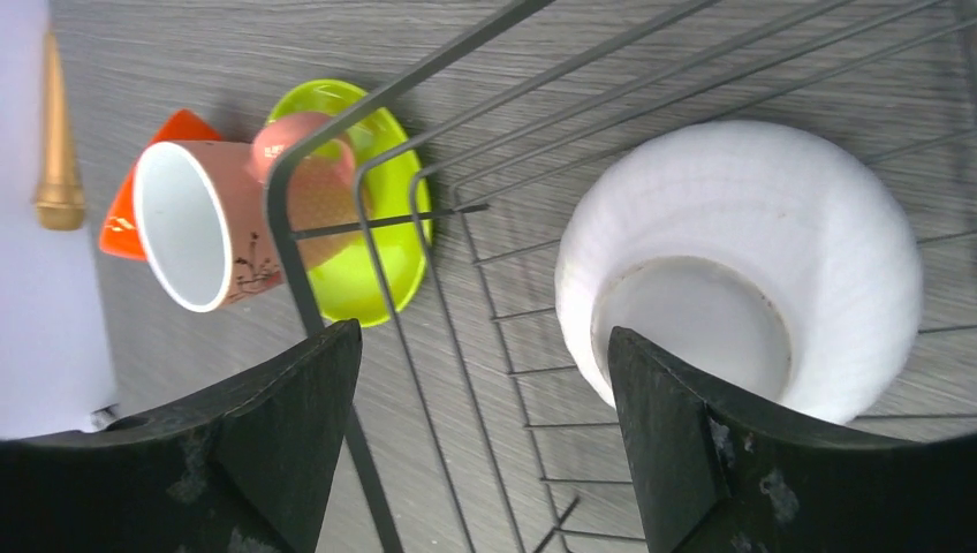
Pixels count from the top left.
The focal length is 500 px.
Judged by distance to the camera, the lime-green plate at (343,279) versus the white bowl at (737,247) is farther.
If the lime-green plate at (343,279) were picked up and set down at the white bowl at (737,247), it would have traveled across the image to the right.
